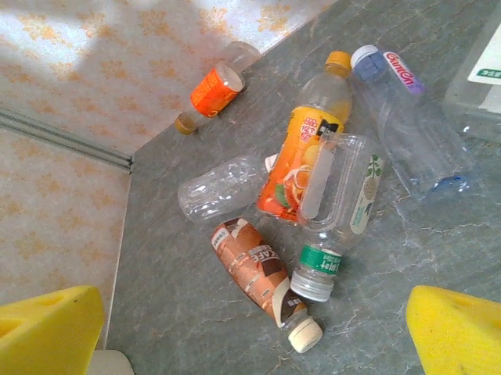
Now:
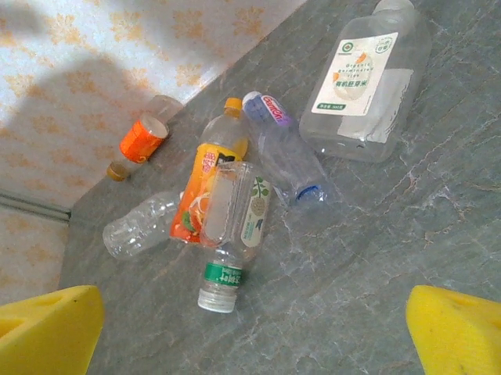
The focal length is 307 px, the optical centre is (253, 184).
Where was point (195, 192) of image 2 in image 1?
[289, 163]
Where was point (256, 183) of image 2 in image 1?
[371, 162]
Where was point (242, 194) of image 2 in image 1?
[354, 174]
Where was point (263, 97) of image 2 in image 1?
[386, 54]
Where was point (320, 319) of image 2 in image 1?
hidden
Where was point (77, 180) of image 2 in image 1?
[140, 129]
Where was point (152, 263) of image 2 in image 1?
hidden
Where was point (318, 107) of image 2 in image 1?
[478, 74]
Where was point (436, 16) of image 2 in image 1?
out of view
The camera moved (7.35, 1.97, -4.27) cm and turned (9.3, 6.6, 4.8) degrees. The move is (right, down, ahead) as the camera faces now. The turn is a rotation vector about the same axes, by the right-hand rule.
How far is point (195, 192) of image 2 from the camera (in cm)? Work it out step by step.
Same point in image 1: (289, 163)
Lens distortion: small
Without the rotation = (289, 163) rotated by (-9.3, -6.6, -4.8) degrees = (254, 211)
Disparity in x = 254 - 195 = 59 px
Pixels from centre = 254 - 253 = 1 px
Depth = (focal length × move right - pixels from centre × move ahead) / disparity = (307 × 7.35 - 1 × (-4.27)) / 59 = (2256.45 - (-4.27)) / 59 = 2260.72 / 59 = 38.3 cm
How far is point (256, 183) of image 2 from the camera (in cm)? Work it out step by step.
Same point in image 1: (371, 162)
Lens distortion: small
Without the rotation = (371, 162) rotated by (-9.3, -6.6, -4.8) degrees = (332, 204)
Disparity in x = 332 - 256 = 76 px
Pixels from centre = 332 - 253 = 79 px
Depth = (focal length × move right - pixels from centre × move ahead) / disparity = (307 × 7.35 - 79 × (-4.27)) / 76 = (2256.45 - (-337.33)) / 76 = 2593.78 / 76 = 34.1 cm
